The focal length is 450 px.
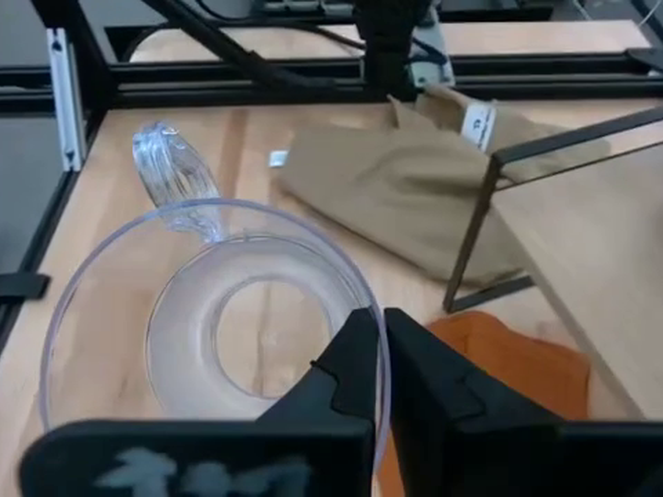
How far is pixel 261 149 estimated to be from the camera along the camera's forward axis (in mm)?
522

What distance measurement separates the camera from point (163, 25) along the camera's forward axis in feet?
2.19

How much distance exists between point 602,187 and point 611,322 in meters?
0.10

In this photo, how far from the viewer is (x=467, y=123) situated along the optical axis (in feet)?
1.64

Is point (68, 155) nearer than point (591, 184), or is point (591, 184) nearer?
point (591, 184)

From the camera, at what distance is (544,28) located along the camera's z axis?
2.108 feet

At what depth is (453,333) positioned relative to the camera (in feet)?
1.25

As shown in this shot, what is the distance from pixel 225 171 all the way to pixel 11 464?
32.5 centimetres

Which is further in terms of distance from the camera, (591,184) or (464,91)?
(464,91)

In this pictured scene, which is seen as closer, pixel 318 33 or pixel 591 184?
pixel 591 184

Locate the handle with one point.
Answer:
(170,169)

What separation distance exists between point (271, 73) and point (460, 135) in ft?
0.78

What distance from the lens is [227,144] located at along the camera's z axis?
0.53 metres

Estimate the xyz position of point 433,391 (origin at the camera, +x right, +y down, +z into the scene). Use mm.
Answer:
(15, 21, 66)

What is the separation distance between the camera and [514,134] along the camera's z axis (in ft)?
1.59

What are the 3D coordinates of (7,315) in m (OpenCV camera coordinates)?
(-0.297, 0.062, 0.406)

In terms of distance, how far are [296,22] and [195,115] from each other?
23.6cm

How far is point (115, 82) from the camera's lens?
0.56m
